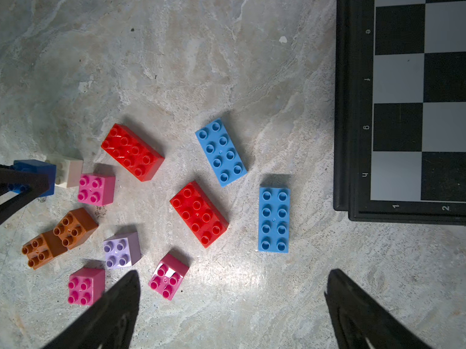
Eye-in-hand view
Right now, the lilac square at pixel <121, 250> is 190 mm from the gripper tips.
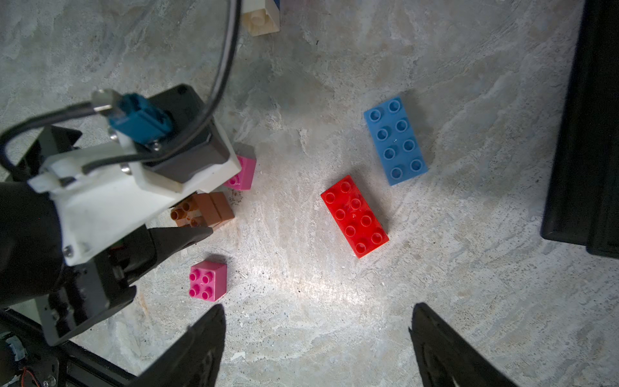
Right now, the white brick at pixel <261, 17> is 228 mm from the gripper tips.
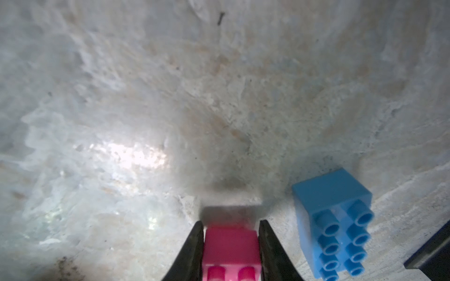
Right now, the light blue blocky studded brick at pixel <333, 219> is 55 mm from the gripper tips.
